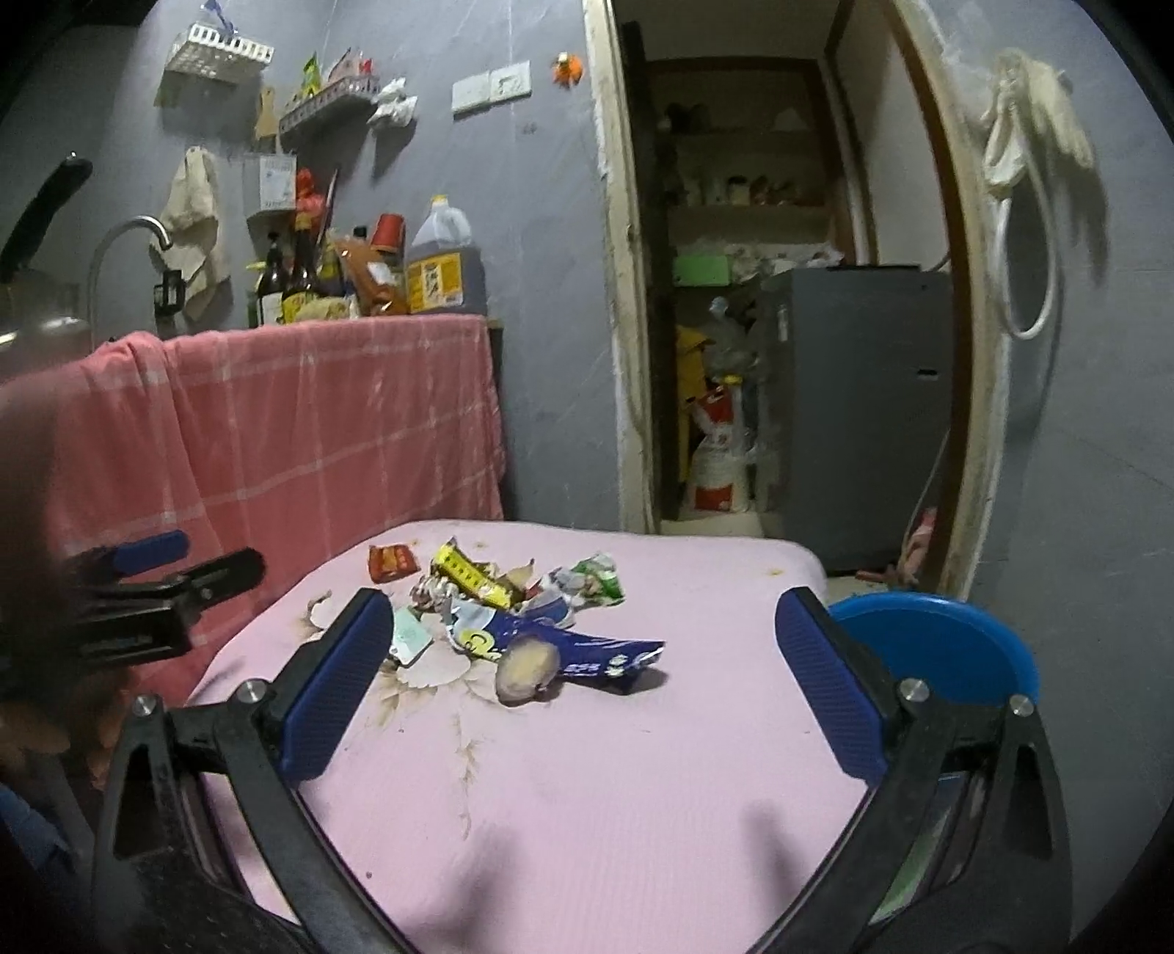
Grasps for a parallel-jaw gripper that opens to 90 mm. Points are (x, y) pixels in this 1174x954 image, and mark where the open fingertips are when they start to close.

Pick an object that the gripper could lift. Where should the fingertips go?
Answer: [[502, 631], [577, 713]]

